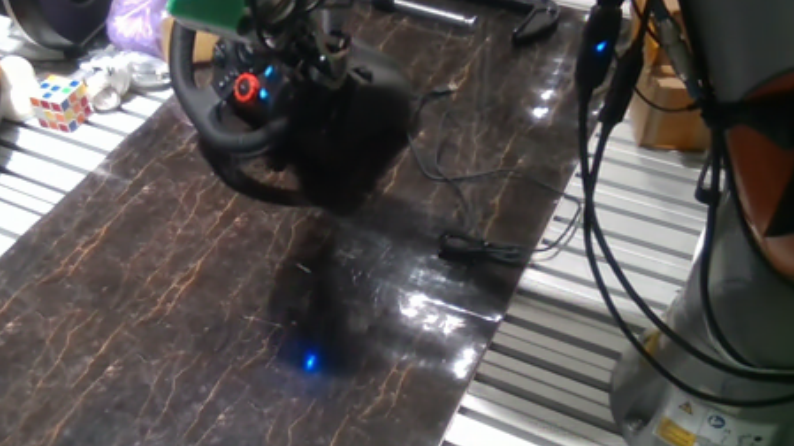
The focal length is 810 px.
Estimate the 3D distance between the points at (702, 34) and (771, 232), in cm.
12.8
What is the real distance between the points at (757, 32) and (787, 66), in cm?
2.5
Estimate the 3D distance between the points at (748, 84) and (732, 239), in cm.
11.2
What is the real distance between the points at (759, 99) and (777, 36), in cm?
3.7
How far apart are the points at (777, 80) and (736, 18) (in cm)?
4.2
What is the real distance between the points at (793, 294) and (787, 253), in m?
0.033
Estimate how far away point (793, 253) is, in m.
0.495
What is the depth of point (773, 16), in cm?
45.2
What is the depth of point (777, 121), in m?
0.471
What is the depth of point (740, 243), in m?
0.531
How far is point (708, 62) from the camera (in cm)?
49.7
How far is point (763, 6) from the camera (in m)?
0.452
